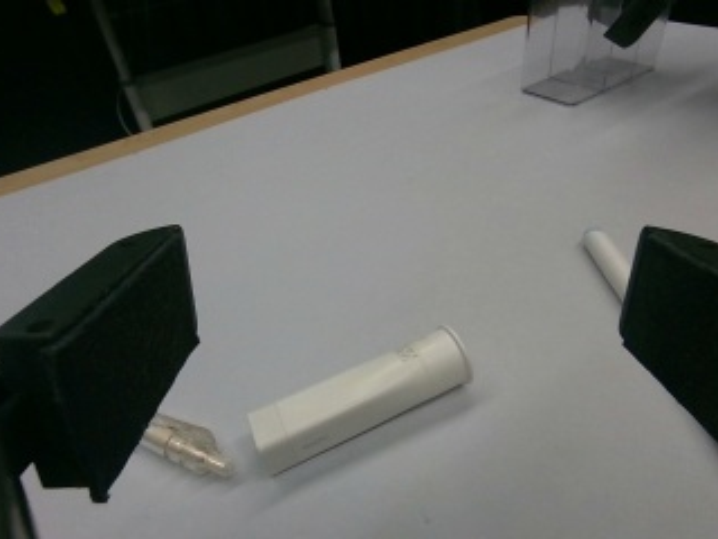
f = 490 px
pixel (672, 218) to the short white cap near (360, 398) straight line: 223 mm.
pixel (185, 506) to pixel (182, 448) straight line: 23 mm.
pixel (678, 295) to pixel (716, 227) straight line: 245 mm.
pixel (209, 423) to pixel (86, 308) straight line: 161 mm.
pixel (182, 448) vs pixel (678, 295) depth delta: 119 mm.
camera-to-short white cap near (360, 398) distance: 188 mm.
